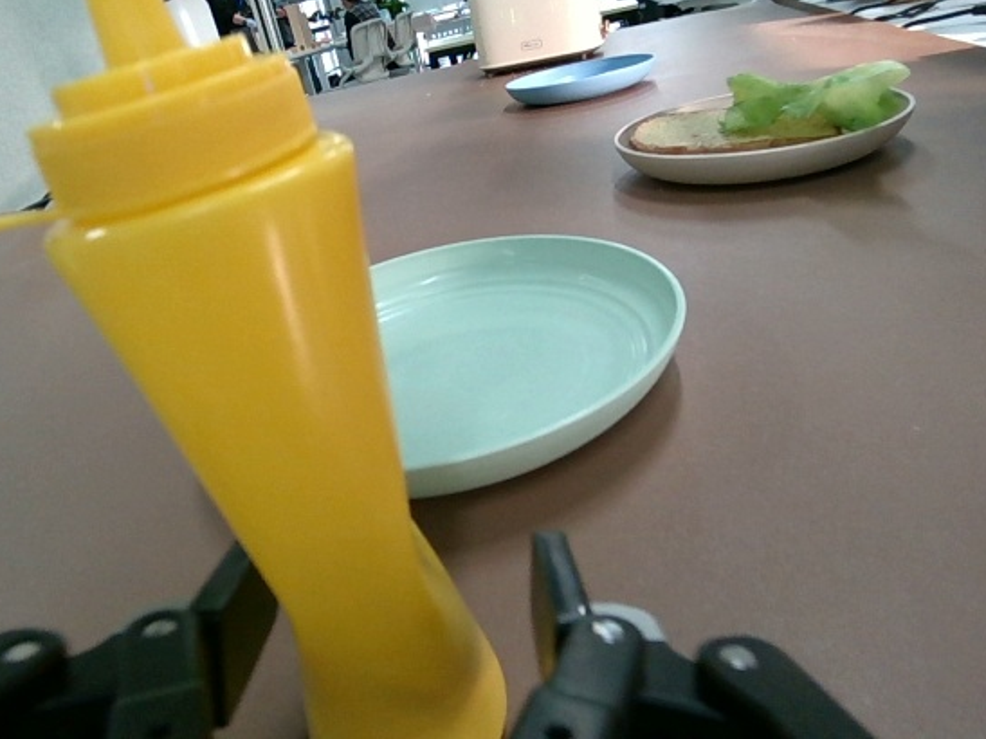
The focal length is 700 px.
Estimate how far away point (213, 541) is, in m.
0.240
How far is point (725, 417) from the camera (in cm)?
24.1
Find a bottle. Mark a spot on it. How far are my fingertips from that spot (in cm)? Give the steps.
Where the fingertips would meet: at (407, 563), depth ≈ 16.4 cm
Bottle: at (242, 361), depth ≈ 9.3 cm
Ahead = object depth - fingertip depth = 9.3 - 16.4 = -7.1 cm
Right of the fingertips ≈ -1.7 cm
Down from the fingertips ≈ -5.3 cm
Straight-line distance = sqrt(ahead^2 + right^2 + down^2) = sqrt((-7.1)^2 + (-1.7)^2 + (-5.3)^2) = 9.0 cm
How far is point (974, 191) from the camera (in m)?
0.368
